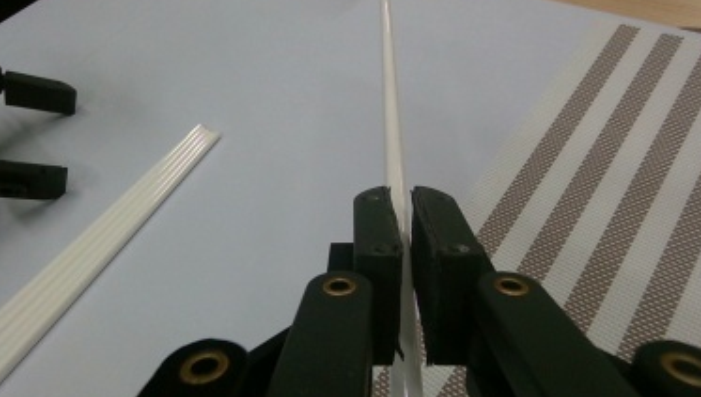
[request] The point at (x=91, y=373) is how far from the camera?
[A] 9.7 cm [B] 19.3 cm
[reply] B
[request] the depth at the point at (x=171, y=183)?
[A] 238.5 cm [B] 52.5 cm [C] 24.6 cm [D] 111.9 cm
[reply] C
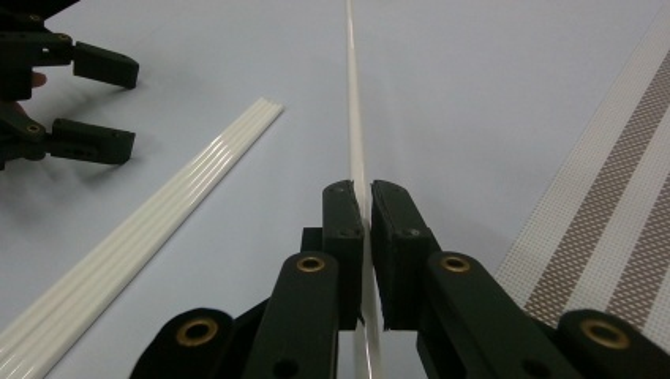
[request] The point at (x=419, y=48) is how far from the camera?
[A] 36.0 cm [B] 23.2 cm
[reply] B
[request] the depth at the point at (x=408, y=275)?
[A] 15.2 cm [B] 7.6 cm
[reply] B
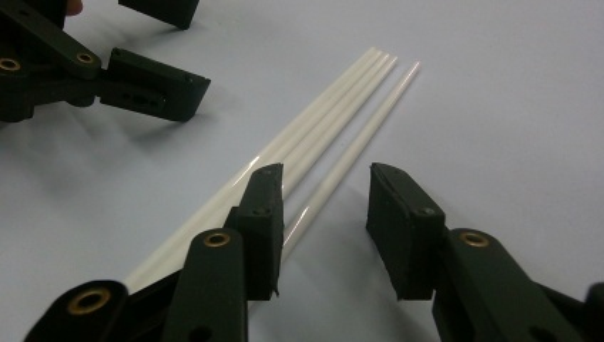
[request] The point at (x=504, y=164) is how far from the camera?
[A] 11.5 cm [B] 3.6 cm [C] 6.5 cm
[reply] A
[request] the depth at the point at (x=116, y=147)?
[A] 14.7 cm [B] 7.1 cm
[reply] A
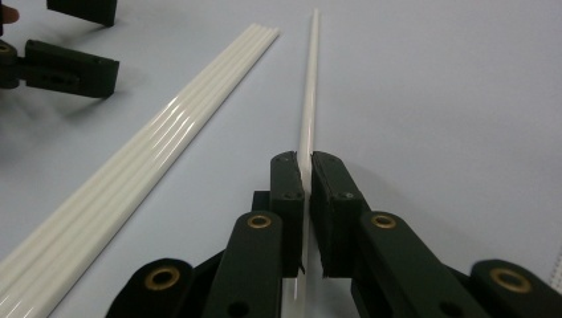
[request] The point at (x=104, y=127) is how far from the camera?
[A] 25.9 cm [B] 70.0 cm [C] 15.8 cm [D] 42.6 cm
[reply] C
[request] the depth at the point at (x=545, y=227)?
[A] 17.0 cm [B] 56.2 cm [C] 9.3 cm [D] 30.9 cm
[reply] C
